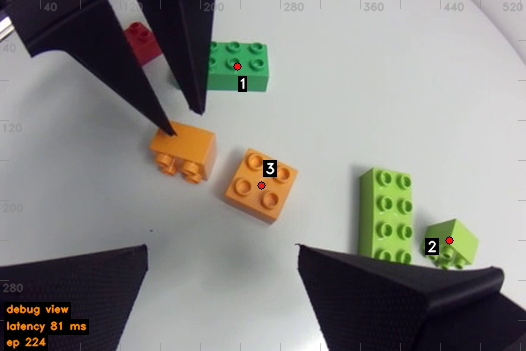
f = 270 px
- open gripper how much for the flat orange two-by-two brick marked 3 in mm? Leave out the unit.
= 32
